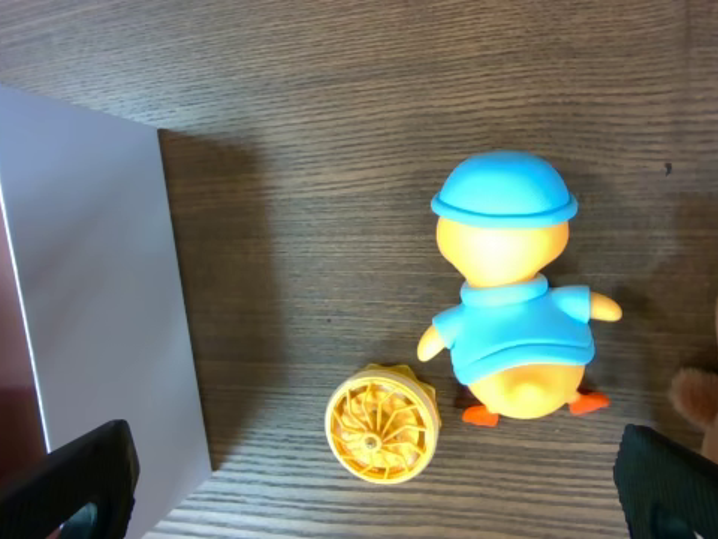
**Question:** How much is the width of the yellow wheel? Tell me briefly.
**Answer:** Something like 0.050 m.

**Question:** Give an estimate of the distance between the yellow wheel at x=382, y=421 and the blue cap at x=506, y=192. Tell me briefly.
**Answer:** Estimated: 0.111 m.

**Question:** closer one? the yellow wheel / the blue cap
Answer in a sentence.
**Answer:** The blue cap is closer.

